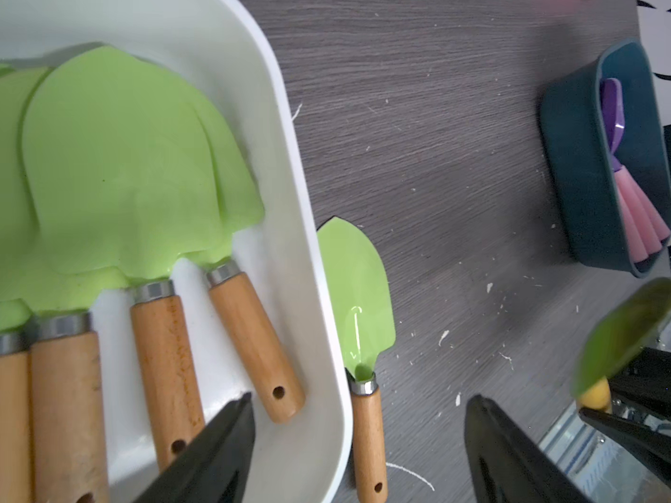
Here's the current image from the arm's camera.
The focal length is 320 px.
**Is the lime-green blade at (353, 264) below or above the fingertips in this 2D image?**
above

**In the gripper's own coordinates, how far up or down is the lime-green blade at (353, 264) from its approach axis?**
down by 2.8 cm

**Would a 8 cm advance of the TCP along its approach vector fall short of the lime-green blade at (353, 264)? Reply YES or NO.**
YES

